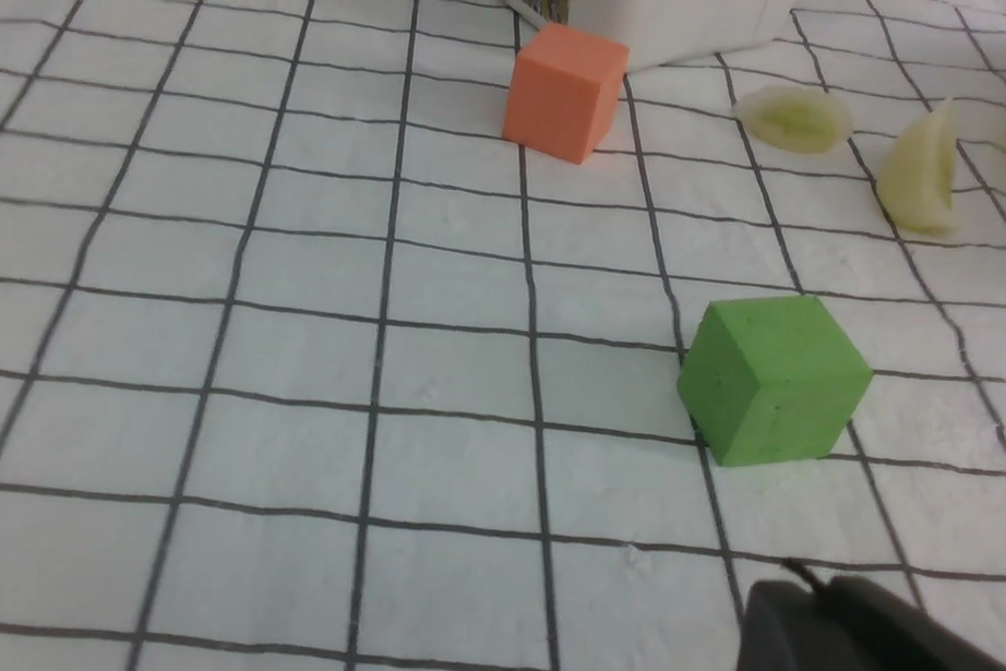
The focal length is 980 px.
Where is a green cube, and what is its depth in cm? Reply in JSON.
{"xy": [777, 374], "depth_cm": 27.3}
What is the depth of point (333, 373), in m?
0.306
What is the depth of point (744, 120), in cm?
45.7
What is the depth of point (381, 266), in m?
0.348
